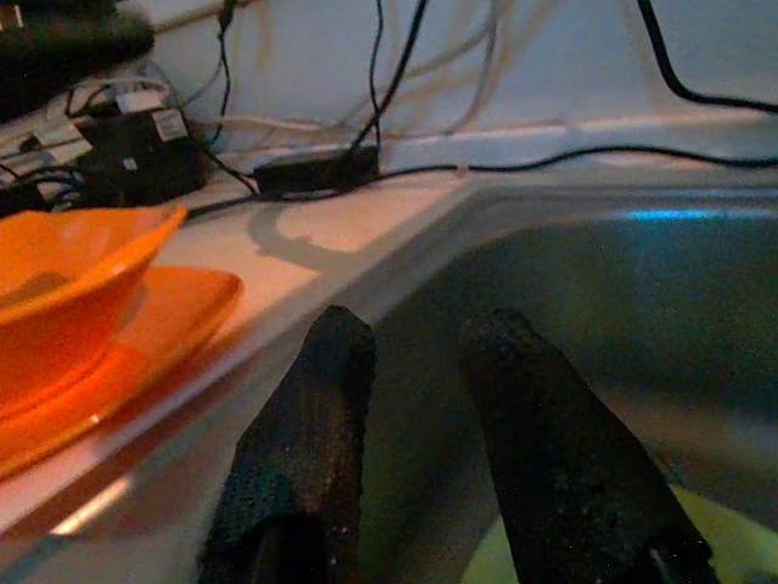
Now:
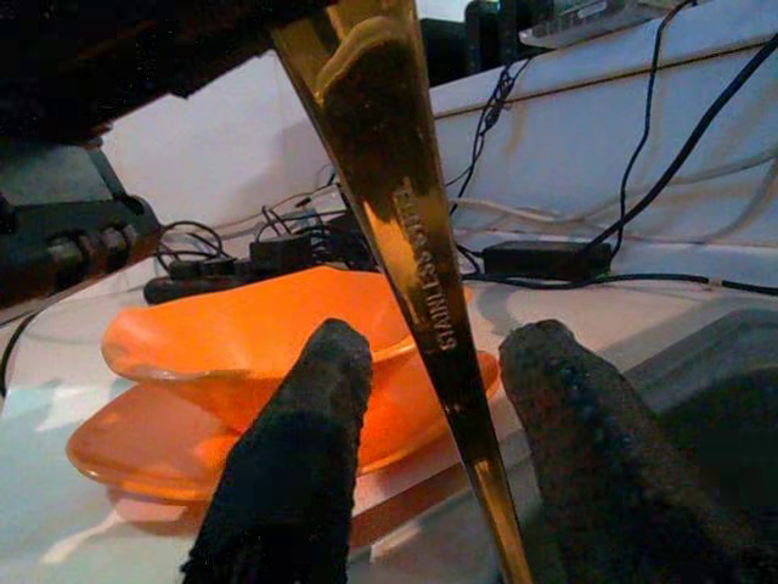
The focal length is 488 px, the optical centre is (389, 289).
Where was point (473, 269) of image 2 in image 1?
[249, 192]
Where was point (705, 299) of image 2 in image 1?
[457, 185]
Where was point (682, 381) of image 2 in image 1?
[424, 264]
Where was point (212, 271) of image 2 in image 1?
out of view
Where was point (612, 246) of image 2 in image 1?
[375, 147]
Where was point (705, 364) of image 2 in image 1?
[446, 244]
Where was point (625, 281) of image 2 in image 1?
[390, 180]
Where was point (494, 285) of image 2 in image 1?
[270, 204]
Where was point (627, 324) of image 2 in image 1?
[386, 220]
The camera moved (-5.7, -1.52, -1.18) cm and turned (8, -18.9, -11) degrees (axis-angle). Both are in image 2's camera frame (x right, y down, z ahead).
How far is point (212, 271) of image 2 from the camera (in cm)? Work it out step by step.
In image 1: out of view, so can't triangulate
Depth by eye: about 60.4 cm
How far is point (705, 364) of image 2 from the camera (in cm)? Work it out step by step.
In image 1: (446, 244)
Lens distortion: small
Corrected for the turn = (446, 244) rotated by (-8, 18.9, 11) degrees = (623, 341)
Disparity in x = 623 - 705 = -82 px
Pixels from centre = 623 - 389 = 234 px
Depth = (focal length * move right - pixels from centre * move ahead) / disparity = (488 * (-5.7) - 234 * (-1.18)) / (-82) = (-2781.6 - (-276.12)) / (-82) = -2505.48 / (-82) = 30.6 cm
